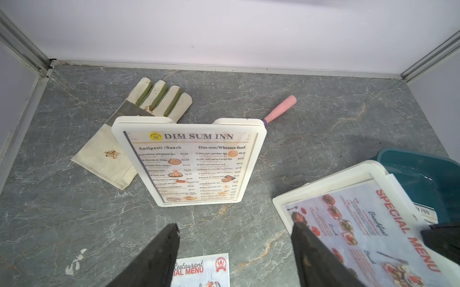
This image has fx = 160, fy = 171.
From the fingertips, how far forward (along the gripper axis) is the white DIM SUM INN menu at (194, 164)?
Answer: 0.128 m along the approach axis.
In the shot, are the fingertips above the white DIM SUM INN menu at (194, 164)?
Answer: No.
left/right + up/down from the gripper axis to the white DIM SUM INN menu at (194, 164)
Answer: It's 0.053 m to the left and 0.043 m down.
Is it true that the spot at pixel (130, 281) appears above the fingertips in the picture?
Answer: No.
